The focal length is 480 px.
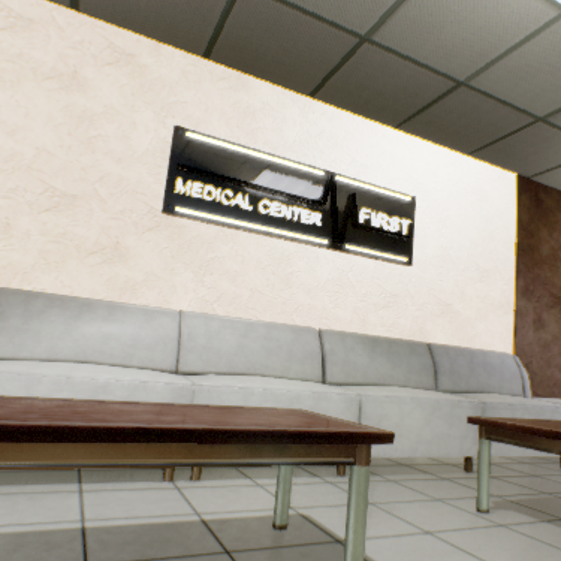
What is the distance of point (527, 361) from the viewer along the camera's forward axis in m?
5.31

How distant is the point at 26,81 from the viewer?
3.73 m

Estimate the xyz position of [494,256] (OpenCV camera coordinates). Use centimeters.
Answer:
(249, -27, 535)

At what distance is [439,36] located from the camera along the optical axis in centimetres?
358

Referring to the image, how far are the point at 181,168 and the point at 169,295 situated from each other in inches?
40.5

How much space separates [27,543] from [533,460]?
4676 millimetres

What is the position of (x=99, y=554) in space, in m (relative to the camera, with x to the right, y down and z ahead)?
(-0.65, 1.01, 1.79)

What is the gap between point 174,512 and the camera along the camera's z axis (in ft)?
7.64

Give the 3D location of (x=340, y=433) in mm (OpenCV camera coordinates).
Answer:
(204, 510, 1564)

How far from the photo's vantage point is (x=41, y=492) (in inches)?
99.6

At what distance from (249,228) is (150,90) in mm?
1351

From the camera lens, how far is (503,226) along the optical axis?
5.47 metres

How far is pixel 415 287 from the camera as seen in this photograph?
15.9 feet

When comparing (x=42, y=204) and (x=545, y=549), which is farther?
(x=42, y=204)

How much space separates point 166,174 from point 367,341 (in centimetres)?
225

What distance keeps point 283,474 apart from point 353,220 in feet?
9.38

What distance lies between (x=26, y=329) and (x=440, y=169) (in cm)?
422

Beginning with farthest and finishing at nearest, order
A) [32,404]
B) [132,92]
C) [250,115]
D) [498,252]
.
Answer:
1. [498,252]
2. [250,115]
3. [132,92]
4. [32,404]

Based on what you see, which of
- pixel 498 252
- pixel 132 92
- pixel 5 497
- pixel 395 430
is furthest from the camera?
pixel 498 252

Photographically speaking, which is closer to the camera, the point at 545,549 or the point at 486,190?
the point at 545,549

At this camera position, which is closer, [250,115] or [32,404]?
[32,404]

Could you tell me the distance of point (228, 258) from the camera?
413cm

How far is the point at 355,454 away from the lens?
5.40 ft
